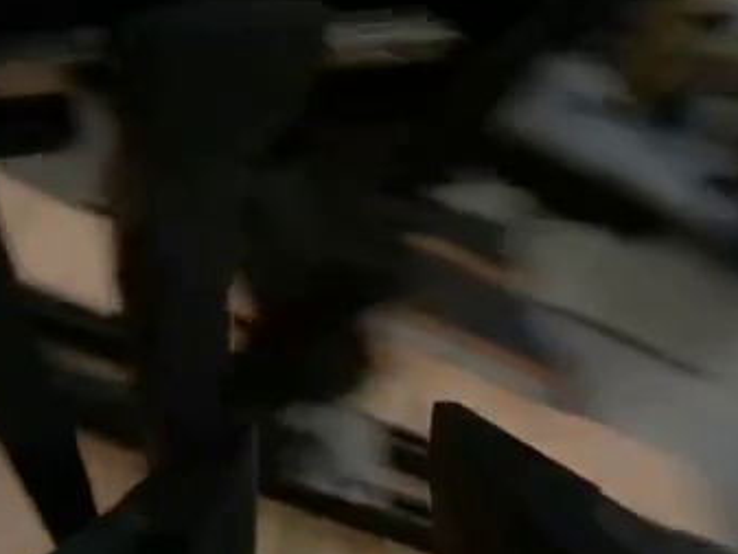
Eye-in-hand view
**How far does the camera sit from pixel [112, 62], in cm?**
9.1 cm

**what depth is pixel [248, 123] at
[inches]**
4.1 in

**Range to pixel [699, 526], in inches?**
21.5 in

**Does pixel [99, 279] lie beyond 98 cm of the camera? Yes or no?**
no

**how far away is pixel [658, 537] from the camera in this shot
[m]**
0.068 m

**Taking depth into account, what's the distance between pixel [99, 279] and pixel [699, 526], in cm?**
45.8 cm

